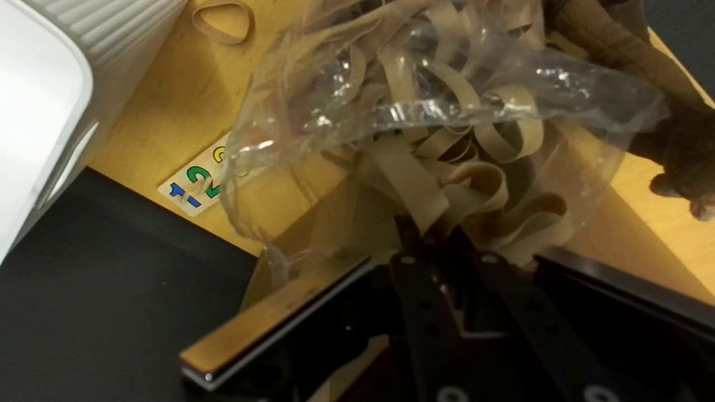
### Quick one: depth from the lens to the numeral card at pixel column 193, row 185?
45.2 cm.

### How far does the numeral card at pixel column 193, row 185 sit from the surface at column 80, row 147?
15.0 cm.

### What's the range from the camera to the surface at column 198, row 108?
39.7 cm.

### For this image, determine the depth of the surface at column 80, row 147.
30.5 cm.

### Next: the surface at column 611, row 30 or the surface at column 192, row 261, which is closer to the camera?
The surface at column 611, row 30.

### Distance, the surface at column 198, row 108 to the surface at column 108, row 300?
22.6 cm.

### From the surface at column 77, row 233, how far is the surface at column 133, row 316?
10.9 cm.

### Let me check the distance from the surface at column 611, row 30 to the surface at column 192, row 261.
47.3 cm.

